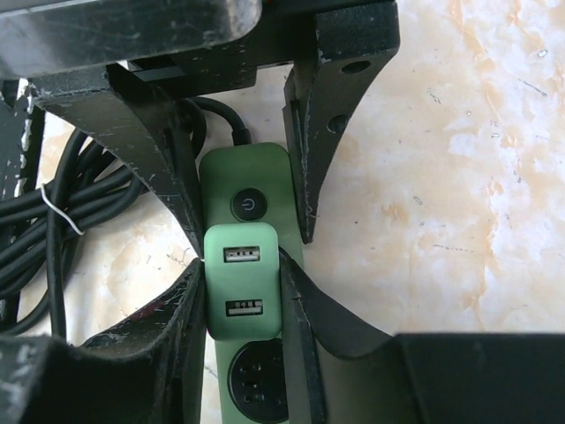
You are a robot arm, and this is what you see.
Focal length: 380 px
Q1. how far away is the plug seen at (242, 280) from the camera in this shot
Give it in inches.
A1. The plug seen at (242, 280) sits about 5 in away.

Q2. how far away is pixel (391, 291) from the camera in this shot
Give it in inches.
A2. Pixel (391, 291) sits about 8 in away.

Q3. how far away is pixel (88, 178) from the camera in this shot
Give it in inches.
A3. Pixel (88, 178) sits about 8 in away.

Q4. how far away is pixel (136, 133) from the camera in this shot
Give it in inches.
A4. Pixel (136, 133) sits about 5 in away.

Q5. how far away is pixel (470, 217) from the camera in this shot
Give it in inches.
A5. Pixel (470, 217) sits about 9 in away.

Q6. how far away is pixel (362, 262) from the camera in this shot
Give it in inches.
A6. Pixel (362, 262) sits about 8 in away.

